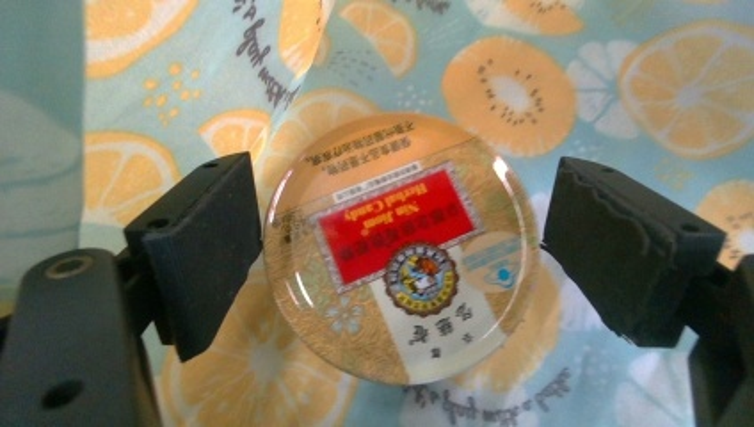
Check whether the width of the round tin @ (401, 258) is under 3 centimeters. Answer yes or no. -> no
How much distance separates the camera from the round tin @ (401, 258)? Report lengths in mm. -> Its depth is about 79 millimeters.
